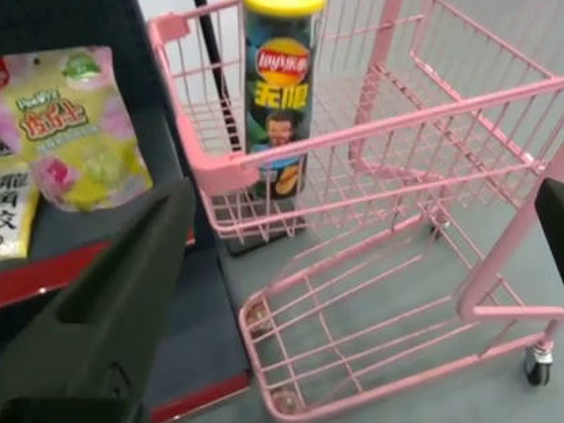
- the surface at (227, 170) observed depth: 0.35 m
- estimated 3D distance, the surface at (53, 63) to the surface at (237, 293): 0.71 m
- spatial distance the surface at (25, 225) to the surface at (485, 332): 0.94 m
